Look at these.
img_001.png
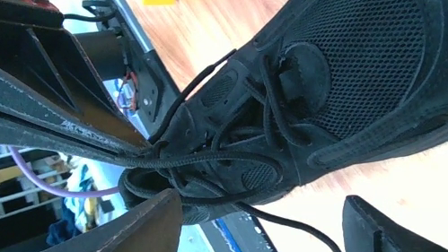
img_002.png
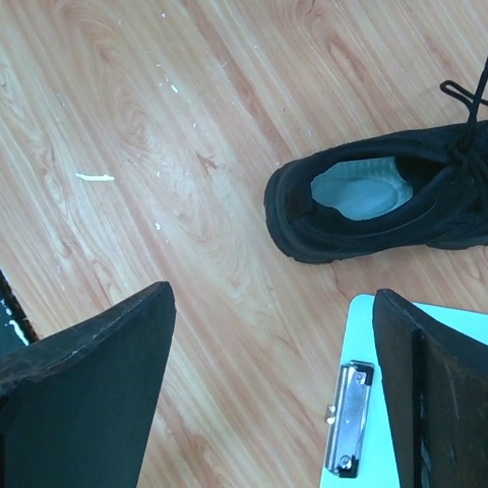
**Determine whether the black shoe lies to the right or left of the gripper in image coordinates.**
Right.

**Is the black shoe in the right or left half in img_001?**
Right.

